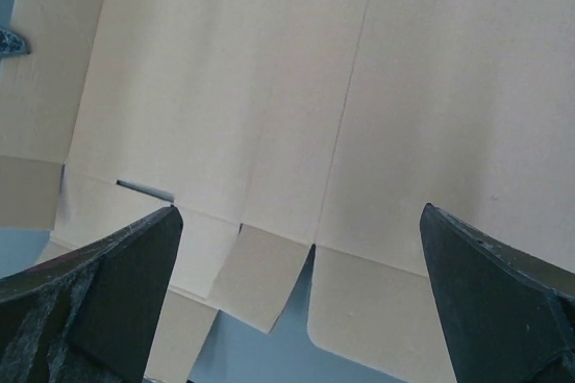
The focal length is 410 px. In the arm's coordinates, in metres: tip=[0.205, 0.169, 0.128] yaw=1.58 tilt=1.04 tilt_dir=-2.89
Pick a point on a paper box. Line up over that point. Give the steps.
Paper box: pixel (394, 62)
Spot straight below the gripper: (372, 211)
Error right in the image: about 0.016 m
Error up in the image: about 0.093 m
Image right, in the arm's axes = (cos(yaw), sin(yaw)) = (cos(1.58), sin(1.58)) = (-0.009, 1.000)
Image up, in the arm's axes = (-sin(yaw), cos(yaw)) = (-1.000, -0.009)
Move = error right * image right + error up * image up = 0.016 * (-0.009, 1.000) + 0.093 * (-1.000, -0.009) = (-0.093, 0.015) m
New position = tip + move = (0.205, 0.169) + (-0.093, 0.015) = (0.112, 0.184) m
Length of the move = sqrt((-0.093)^2 + 0.015^2) = 0.094 m
Lined up to begin with (within 0.02 m)? 0.094 >= 0.02, so no
